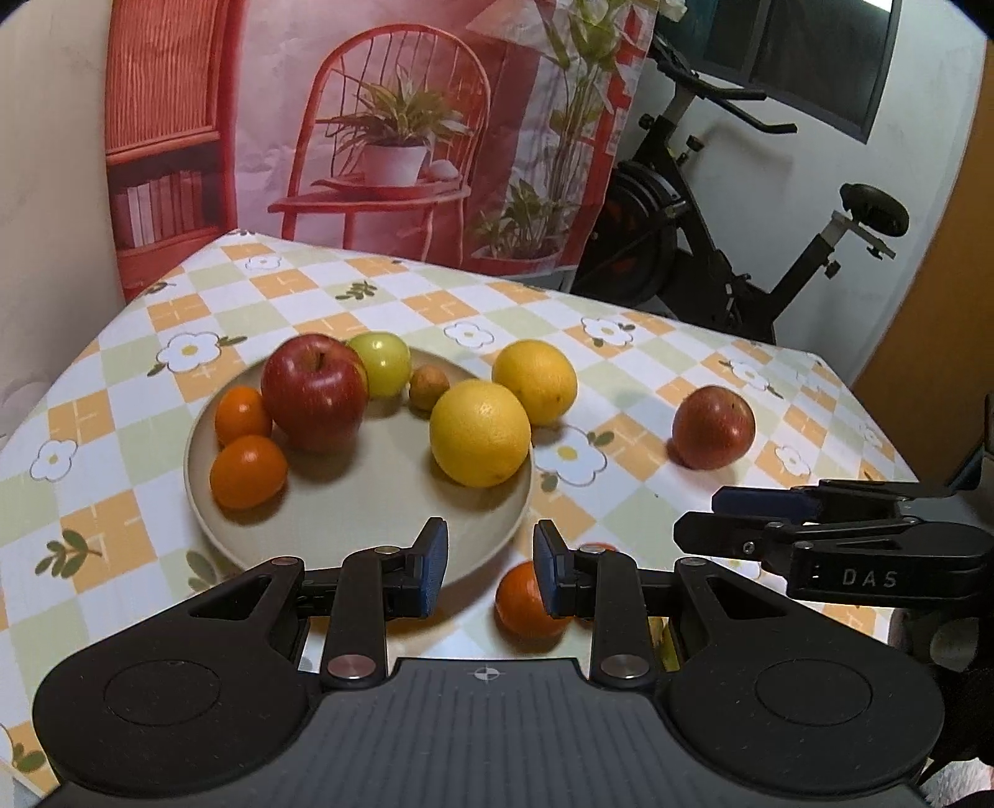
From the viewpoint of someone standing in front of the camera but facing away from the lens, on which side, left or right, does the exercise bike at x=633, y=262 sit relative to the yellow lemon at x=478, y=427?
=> right
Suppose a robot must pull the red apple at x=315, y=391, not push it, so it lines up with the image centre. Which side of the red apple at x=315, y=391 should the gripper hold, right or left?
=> right
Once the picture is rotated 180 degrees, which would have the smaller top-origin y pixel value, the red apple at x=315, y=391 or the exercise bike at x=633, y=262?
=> the red apple
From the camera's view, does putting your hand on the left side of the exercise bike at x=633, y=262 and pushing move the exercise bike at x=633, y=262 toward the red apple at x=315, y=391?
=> no
